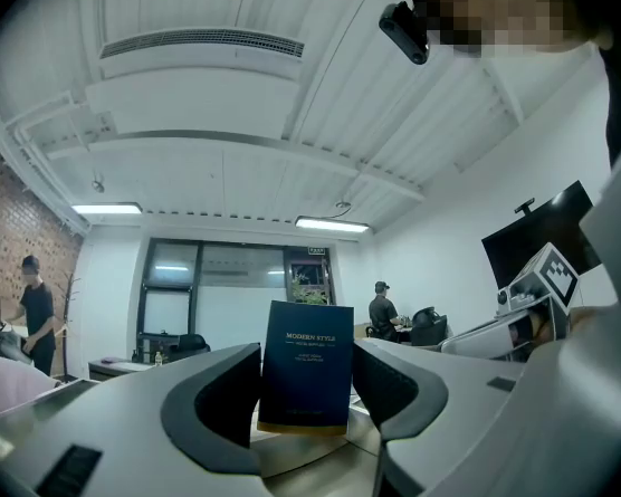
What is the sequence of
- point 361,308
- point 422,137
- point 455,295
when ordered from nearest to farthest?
point 422,137
point 455,295
point 361,308

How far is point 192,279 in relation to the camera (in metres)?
2.596

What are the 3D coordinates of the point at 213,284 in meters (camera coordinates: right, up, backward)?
(-1.743, -0.635, -2.753)

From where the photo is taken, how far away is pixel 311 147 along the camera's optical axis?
182.7 cm

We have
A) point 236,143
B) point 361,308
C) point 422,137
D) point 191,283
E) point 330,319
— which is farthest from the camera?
point 361,308

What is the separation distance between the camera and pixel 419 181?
2559 millimetres

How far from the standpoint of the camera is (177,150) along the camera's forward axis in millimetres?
1503

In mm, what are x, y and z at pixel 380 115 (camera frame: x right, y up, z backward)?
(752, 1444, -1497)

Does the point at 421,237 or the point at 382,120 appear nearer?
the point at 382,120

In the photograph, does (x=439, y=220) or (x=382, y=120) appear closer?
(x=382, y=120)

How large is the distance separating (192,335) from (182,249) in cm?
188.5

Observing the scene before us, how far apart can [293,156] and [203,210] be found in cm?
192.1

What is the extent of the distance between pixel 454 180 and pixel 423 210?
2.519ft

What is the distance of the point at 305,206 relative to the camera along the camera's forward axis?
9.749 ft

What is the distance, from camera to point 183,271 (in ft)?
8.481

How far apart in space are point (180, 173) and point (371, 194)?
2946 mm

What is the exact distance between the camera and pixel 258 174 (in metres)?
2.147

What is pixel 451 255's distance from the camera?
7.485ft

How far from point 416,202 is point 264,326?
3707 mm

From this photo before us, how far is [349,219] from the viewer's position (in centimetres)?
353.4

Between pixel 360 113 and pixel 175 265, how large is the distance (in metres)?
3.591

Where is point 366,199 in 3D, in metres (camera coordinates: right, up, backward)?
(1.011, 0.890, -2.909)

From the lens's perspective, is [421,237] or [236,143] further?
[421,237]
